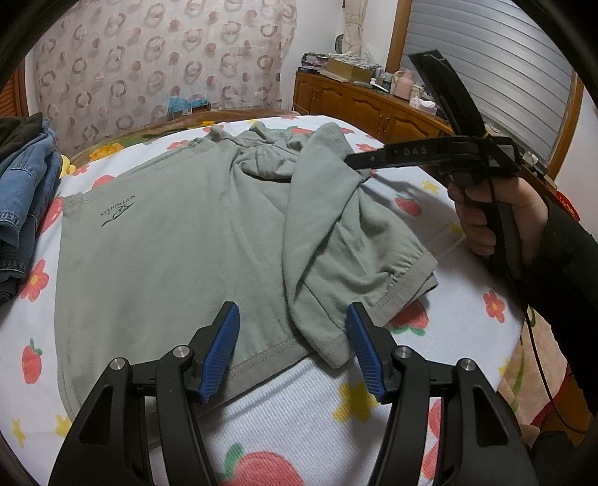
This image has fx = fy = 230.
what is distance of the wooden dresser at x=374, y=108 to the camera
Its depth is about 124.7 cm.
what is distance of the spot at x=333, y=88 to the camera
Its depth is about 145.0 cm.
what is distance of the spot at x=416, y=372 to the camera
Its depth is about 6.3 cm.
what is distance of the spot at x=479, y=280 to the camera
Its depth is about 17.3 cm.
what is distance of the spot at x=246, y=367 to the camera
Its depth is about 10.7 cm.
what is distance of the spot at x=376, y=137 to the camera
Its depth is about 133.1 cm.
